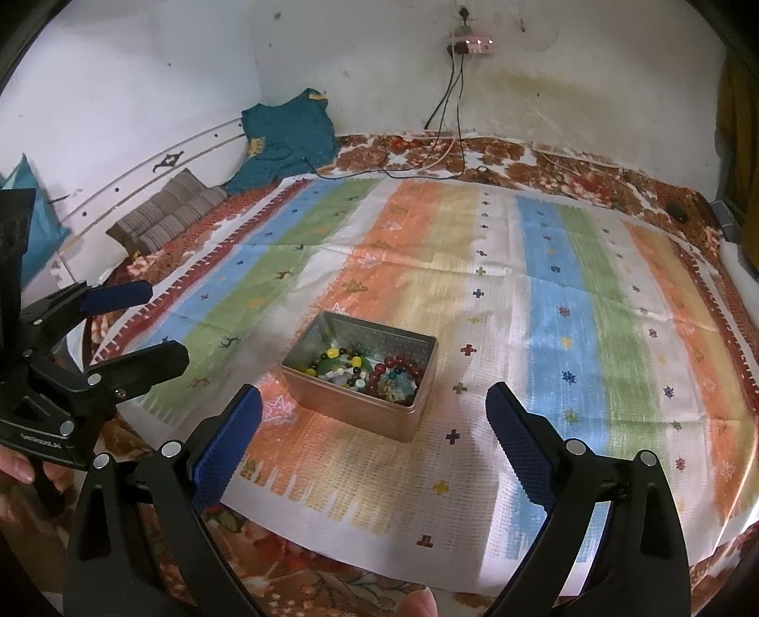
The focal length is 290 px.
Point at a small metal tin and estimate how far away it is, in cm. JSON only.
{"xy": [373, 414], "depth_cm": 25.7}
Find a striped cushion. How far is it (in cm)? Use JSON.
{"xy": [207, 200], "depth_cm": 78.9}
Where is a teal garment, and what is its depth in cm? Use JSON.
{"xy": [293, 138], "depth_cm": 96.2}
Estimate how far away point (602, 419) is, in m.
0.253
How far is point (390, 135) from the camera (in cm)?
102.9
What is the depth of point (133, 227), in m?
0.633
